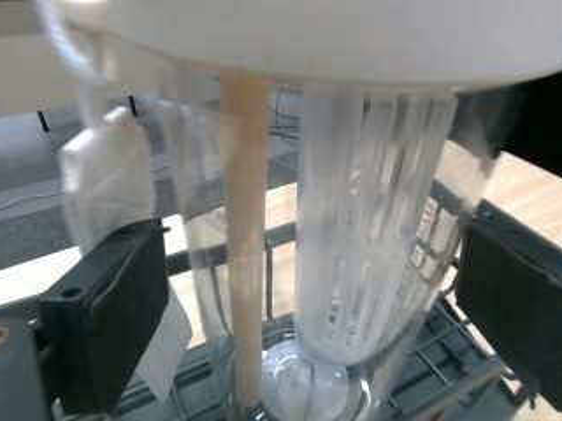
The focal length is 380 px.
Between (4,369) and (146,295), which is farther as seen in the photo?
(146,295)

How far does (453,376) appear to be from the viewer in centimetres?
19.6

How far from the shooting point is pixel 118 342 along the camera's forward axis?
0.073 metres

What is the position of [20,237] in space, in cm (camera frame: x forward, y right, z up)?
(122.1, -84.3, -8.8)

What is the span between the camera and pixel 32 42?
1.170m

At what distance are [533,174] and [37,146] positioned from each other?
188.3cm

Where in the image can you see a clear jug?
[367, 244]

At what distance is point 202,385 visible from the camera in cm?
18.9

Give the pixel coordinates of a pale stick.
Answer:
[246, 237]

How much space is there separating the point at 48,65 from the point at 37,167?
50.0cm

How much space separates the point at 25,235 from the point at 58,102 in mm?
466

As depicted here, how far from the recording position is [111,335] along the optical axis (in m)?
0.071

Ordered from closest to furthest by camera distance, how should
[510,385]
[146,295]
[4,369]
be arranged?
[4,369] → [146,295] → [510,385]

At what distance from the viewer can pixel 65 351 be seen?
6.5 cm

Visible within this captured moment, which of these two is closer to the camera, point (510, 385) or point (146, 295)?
point (146, 295)

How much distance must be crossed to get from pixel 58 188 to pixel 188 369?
1488 mm

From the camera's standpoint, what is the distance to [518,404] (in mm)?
192

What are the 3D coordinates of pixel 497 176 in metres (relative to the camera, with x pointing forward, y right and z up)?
(0.384, 0.220, 0.035)

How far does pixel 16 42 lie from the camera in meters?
1.151
